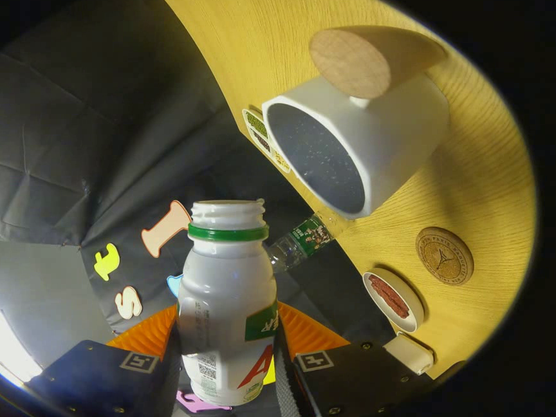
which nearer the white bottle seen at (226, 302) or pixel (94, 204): The white bottle seen at (226, 302).
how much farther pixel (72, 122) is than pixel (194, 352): 31cm.
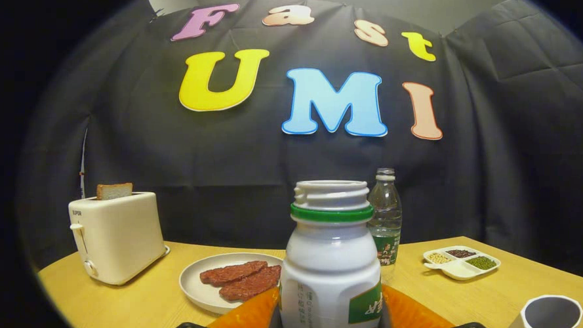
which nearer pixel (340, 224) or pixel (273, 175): Pixel (340, 224).
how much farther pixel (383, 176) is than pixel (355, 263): 23cm.
